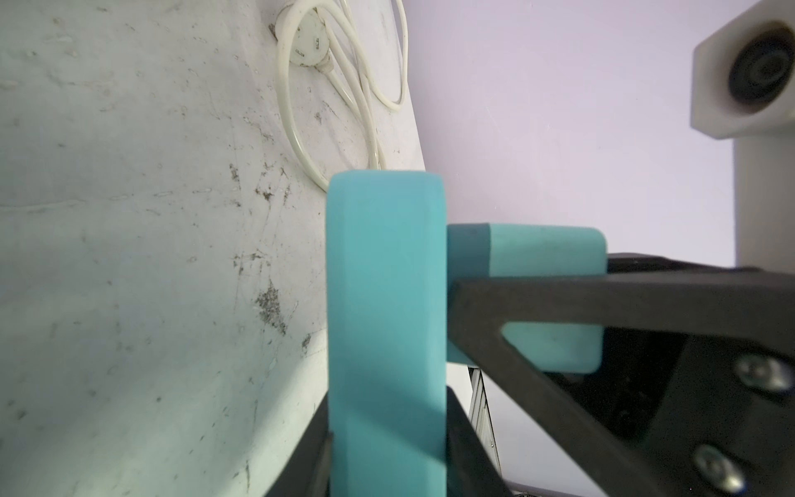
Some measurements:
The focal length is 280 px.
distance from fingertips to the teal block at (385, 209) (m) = 0.06
